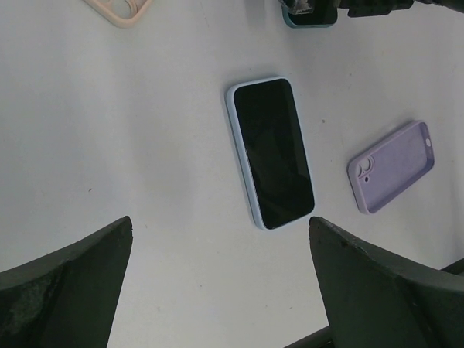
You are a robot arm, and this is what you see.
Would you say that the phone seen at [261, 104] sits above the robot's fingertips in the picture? Yes.
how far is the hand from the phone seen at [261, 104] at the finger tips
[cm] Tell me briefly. Something like 18.1cm.
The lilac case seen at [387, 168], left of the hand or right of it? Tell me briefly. Right, that's it.
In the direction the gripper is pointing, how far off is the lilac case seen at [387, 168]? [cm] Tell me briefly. 19.0cm more.
